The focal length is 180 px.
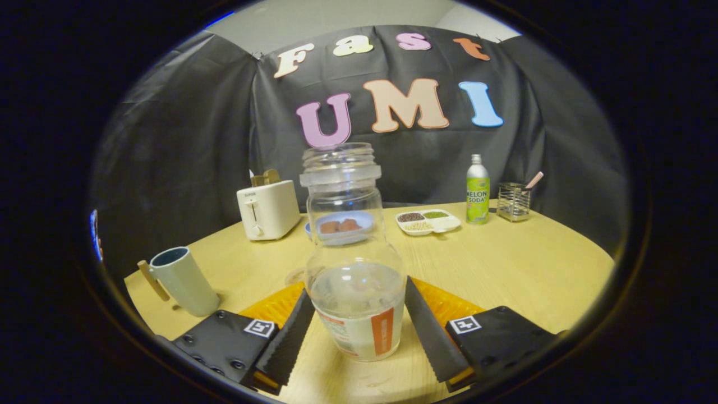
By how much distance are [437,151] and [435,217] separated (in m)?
0.421

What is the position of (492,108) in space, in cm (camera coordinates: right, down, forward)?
(61.5, -54.5, 57.1)

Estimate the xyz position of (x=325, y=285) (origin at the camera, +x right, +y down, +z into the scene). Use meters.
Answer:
(-0.021, 0.048, 0.091)

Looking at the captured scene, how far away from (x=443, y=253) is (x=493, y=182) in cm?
59.6

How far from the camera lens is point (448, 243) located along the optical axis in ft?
1.125

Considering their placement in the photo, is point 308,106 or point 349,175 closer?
point 349,175

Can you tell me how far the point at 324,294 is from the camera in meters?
0.090

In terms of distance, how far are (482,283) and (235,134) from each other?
1277mm

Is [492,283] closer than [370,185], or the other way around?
[370,185]

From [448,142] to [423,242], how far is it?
0.576 metres

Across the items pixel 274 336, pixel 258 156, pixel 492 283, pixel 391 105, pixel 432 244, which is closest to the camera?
pixel 274 336

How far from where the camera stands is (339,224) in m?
0.088

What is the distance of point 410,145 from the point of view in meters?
0.735

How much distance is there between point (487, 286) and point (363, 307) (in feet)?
0.732

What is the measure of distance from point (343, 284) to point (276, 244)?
15.70 inches

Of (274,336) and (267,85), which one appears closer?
(274,336)

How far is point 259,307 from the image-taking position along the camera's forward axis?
8.7 cm

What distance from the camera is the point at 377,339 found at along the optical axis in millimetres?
95

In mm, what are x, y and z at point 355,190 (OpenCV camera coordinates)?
(-4, -10, 87)

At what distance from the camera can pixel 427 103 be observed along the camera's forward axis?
659mm

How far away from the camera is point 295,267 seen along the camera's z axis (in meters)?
0.321

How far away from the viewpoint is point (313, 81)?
763mm

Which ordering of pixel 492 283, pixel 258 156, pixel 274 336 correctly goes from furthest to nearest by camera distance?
1. pixel 258 156
2. pixel 492 283
3. pixel 274 336
